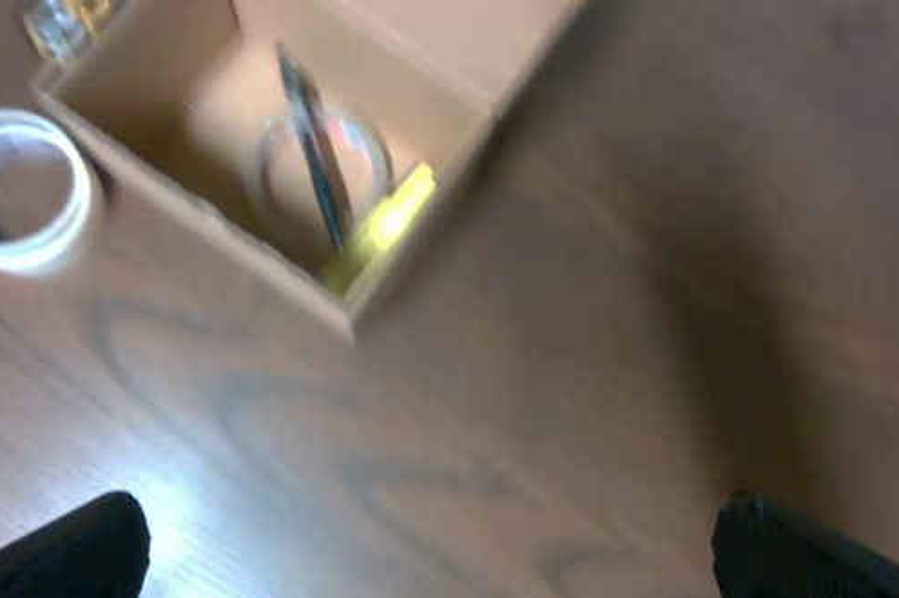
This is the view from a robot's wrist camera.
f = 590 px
The side of the gripper that the box seen at <169, 96> is on is the left.
The box seen at <169, 96> lies ahead of the gripper tips, along the gripper axis, by 0.327 m.
For the arm to point straight at the box seen at <169, 96>, its up/down shift in the gripper's own frame is 0.048 m up.
